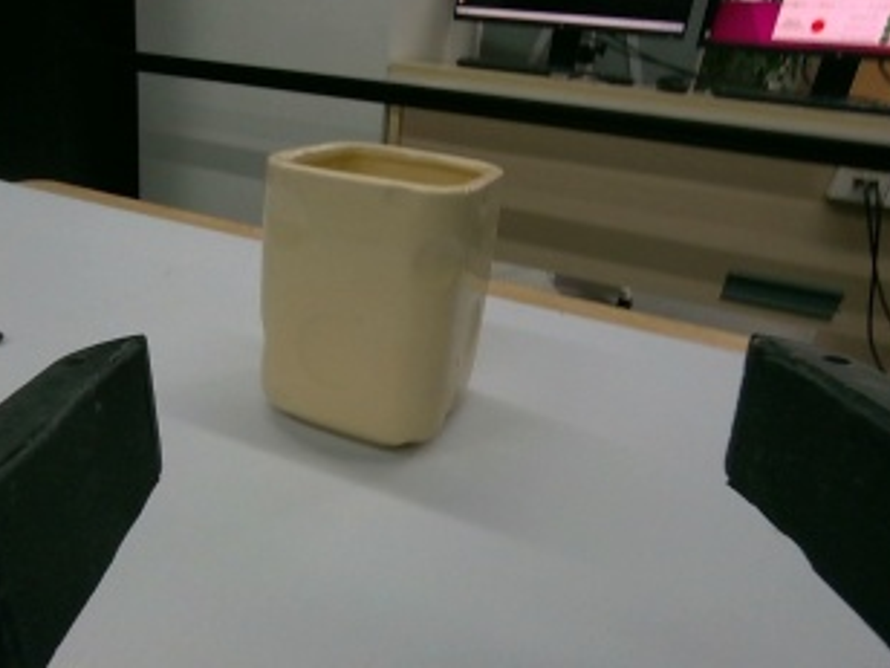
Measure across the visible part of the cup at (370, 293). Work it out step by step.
Physical span ~ 13.1 cm
Opposite edges: (355, 437), (387, 146)
Span in the image = sqrt((387 - 355)**2 + (437 - 146)**2) = 293 px
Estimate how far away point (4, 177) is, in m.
1.437
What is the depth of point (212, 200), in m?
1.768
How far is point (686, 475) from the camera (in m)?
0.260
